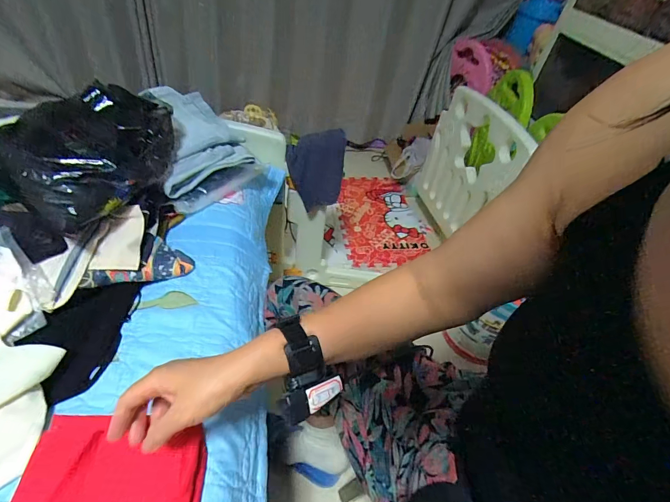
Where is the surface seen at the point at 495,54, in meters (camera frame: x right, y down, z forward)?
(0.693, -0.855, 1.611)

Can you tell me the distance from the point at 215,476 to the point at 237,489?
0.04 meters

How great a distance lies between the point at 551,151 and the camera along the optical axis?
0.27 metres

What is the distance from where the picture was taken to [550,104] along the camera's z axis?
5.120 feet

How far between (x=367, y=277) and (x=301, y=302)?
2.408ft

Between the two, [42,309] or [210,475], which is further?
[42,309]

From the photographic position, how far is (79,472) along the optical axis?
346 millimetres

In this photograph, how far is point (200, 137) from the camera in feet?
2.40

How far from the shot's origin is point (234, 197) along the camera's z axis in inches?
29.38

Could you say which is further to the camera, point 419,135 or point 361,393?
point 419,135

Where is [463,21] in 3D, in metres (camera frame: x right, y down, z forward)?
(0.626, -1.130, 1.811)

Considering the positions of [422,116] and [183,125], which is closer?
[183,125]

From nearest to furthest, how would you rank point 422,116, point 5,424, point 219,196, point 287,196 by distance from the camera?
point 5,424 → point 219,196 → point 287,196 → point 422,116

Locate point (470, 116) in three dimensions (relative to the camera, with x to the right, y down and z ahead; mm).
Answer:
(487, -483, 1322)

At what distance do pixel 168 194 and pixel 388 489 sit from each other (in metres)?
0.58

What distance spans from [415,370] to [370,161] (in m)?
1.65

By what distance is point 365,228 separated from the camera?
5.119ft

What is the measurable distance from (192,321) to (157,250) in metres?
0.14

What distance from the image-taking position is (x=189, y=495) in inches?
13.75

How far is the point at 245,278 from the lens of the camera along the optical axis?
2.032ft

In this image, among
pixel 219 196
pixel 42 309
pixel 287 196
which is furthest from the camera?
pixel 287 196

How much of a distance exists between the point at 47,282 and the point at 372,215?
1317 millimetres

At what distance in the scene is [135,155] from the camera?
0.58 meters
